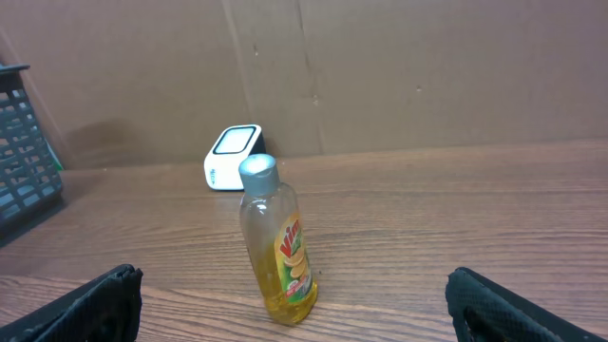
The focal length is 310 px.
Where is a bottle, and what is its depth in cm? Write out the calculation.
Pixel: (271, 224)
Opposite edges: (247, 245), (301, 232)
Span in pixels = √((301 − 247)² + (245 − 232)²) = 56 px
Physical span ≈ 4.9 cm
Distance = focal length × physical span / span in pixels = 310 × 4.9 / 56 = 27.1 cm
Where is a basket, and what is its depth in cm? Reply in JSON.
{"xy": [30, 180], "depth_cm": 57.0}
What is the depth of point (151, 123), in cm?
74.4
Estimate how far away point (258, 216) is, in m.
0.253
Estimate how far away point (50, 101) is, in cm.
80.1
